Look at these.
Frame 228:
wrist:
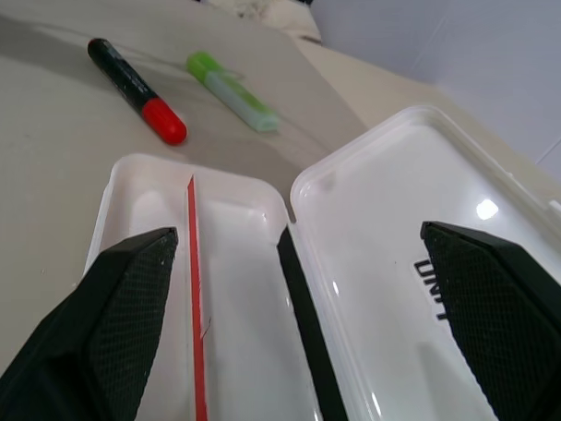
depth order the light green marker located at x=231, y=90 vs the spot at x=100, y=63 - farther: the light green marker located at x=231, y=90
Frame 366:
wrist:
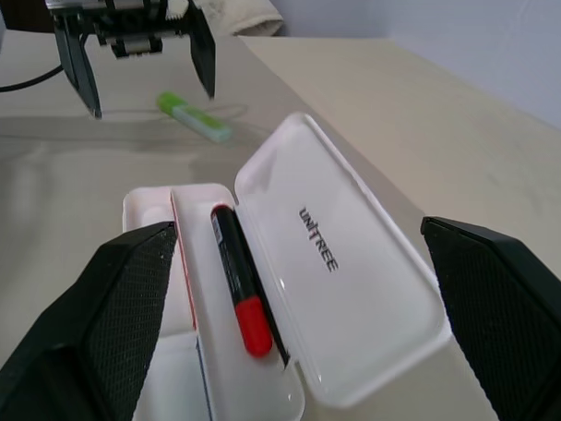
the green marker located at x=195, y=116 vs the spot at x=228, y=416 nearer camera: the spot at x=228, y=416
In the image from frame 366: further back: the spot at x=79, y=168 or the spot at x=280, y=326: the spot at x=79, y=168
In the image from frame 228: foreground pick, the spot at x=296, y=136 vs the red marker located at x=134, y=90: the red marker located at x=134, y=90
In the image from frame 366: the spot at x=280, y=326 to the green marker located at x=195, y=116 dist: 10.6 inches
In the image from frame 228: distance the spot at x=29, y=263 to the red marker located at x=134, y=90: 6.0 inches
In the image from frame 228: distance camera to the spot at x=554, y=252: 4.8 inches
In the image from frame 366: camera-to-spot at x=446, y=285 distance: 3.5 inches
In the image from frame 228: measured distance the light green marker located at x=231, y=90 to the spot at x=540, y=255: 10.1 inches
